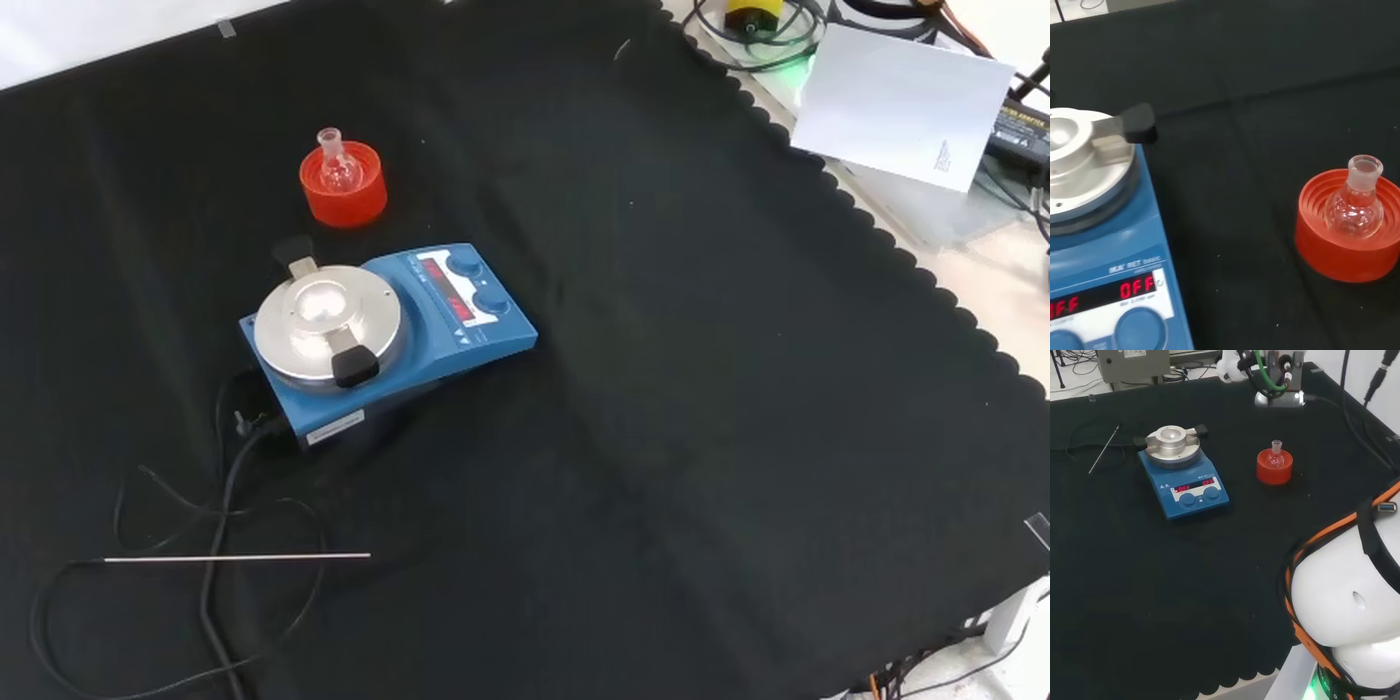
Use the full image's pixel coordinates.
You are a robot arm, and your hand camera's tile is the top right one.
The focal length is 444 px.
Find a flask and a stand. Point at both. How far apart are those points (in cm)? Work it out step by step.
Flask: at (1355, 208), depth ≈ 38.2 cm
Stand: at (1350, 251), depth ≈ 36.8 cm
Gap across the image ≈ 3.6 cm
Depth gap = 38.2 − 36.8 = 1.4 cm
Total distance = √(gap across the image² + depth gap²) = √(3.6² + 1.4²) = 3.9 cm
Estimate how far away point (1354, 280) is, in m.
0.395
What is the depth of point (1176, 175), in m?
0.517
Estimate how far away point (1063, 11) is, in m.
2.683
